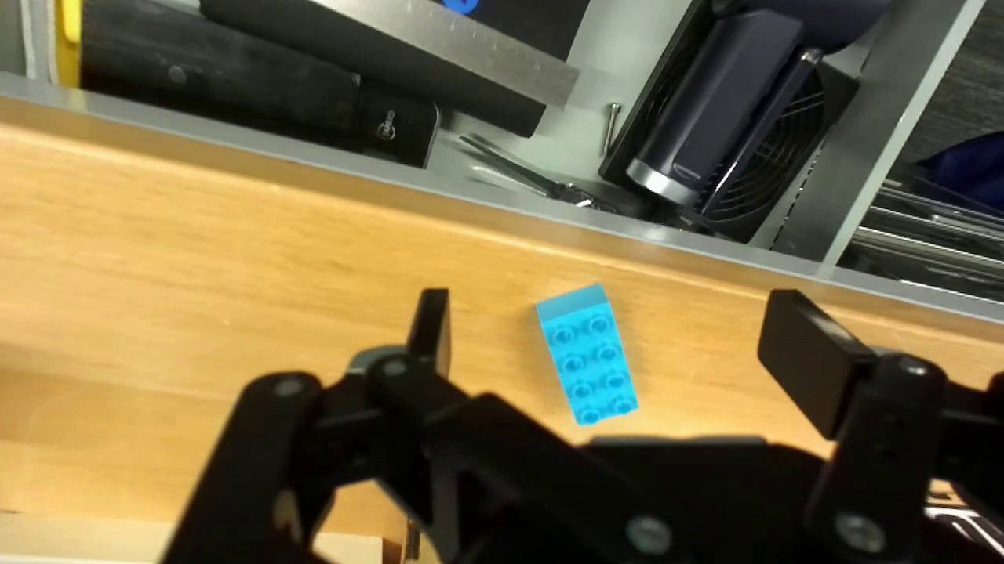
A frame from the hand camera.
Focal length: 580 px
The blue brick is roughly 3.3 centimeters across.
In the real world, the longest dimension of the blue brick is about 6.8 centimeters.
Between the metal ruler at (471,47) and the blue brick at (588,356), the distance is 19.2 centimeters.
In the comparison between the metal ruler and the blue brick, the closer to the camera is the blue brick.
